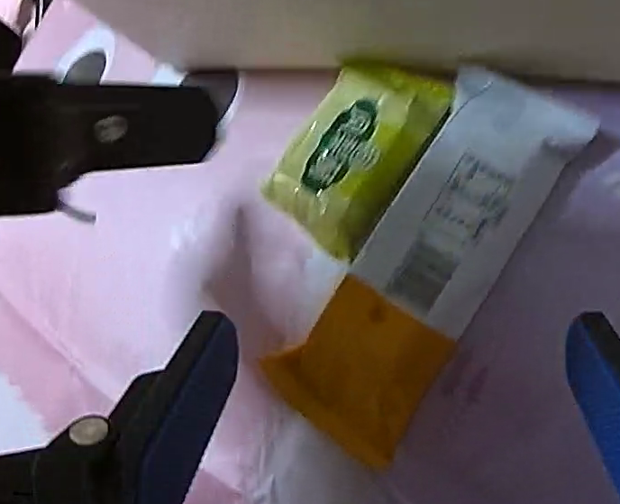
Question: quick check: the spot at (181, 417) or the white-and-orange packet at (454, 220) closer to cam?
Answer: spot at (181, 417)

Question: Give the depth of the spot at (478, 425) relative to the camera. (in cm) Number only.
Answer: 16

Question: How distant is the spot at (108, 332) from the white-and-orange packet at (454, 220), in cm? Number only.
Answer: 16

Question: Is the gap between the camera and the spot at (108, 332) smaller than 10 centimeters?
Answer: no

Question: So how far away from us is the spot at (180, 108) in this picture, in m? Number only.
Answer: 0.12

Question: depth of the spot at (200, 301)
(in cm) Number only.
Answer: 22

